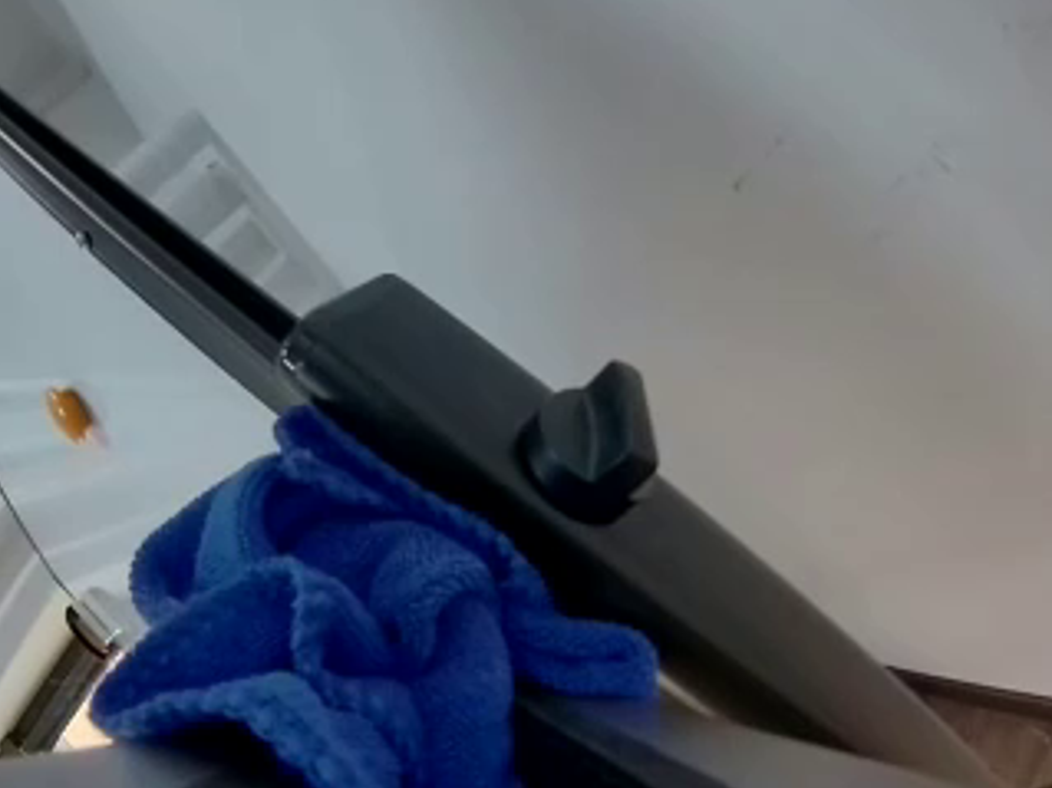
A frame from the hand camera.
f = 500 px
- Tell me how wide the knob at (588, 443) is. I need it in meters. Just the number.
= 0.029
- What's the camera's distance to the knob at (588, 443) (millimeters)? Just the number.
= 99
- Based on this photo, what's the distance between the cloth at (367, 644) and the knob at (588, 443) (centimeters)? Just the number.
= 5.7
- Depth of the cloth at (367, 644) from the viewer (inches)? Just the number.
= 3.3
